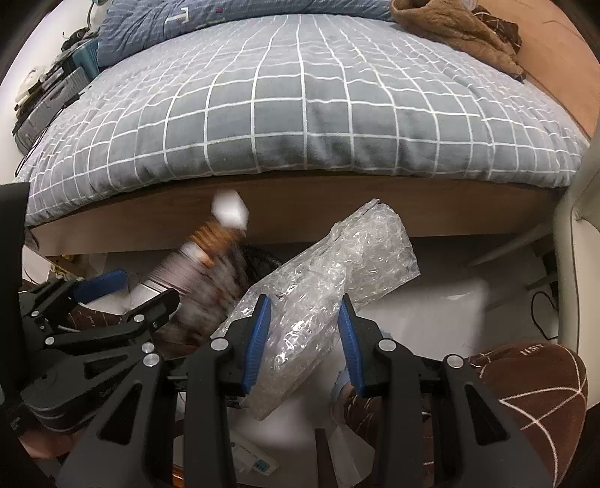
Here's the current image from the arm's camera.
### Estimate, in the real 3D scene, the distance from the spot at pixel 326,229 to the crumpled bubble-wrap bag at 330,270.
26 centimeters.

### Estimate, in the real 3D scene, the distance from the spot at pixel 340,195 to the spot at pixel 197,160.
18 centimeters.

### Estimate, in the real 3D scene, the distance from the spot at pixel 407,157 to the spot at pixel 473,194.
18 centimeters.

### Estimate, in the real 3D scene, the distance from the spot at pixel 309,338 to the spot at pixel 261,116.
19 centimeters.

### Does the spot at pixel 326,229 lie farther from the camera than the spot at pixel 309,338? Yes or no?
Yes.

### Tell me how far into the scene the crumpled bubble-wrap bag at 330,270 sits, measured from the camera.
11 centimeters.

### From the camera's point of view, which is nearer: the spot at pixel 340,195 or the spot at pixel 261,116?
The spot at pixel 261,116.

